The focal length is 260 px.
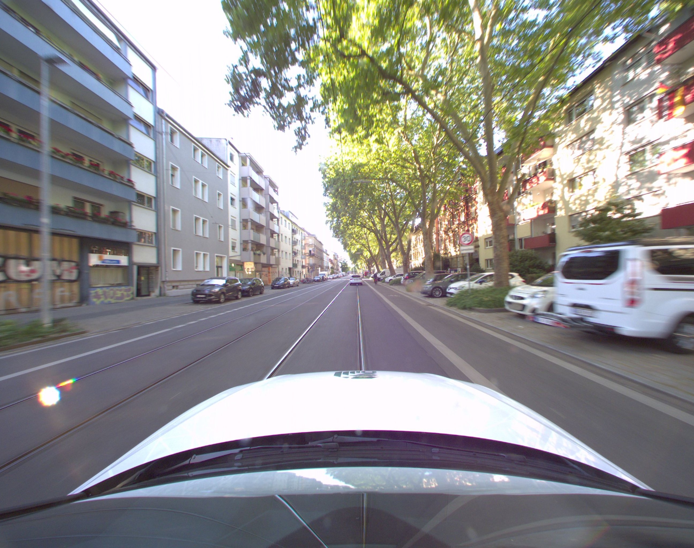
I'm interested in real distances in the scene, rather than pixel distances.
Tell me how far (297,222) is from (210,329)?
65997mm

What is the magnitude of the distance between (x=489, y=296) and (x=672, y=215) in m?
11.4

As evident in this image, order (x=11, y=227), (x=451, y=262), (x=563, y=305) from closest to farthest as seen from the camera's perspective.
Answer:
(x=563, y=305) → (x=11, y=227) → (x=451, y=262)

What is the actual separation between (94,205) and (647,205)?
33.3 meters

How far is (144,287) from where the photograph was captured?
63.3 ft

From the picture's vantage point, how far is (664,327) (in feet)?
15.0

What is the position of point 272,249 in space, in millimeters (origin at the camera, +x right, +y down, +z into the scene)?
(-14371, -4144, 46745)

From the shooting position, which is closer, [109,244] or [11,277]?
[11,277]

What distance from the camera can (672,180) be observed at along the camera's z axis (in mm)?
13880

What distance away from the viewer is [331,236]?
6263 cm

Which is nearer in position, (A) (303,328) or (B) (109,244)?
(A) (303,328)

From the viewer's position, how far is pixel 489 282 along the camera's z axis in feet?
39.7

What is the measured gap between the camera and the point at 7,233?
37.0 ft

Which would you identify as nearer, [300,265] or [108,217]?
[108,217]

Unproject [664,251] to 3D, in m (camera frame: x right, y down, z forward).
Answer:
(5.61, -0.36, 4.65)

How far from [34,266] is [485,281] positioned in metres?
22.0

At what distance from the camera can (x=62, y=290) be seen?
13382mm

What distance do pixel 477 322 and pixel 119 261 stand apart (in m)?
20.6

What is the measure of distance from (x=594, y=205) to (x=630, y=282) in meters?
18.9

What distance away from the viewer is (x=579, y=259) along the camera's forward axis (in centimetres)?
558

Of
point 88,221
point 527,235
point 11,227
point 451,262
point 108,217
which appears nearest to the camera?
point 11,227

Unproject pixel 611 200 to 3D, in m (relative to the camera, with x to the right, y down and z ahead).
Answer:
(17.14, -4.68, 17.17)

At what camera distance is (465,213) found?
39235 mm
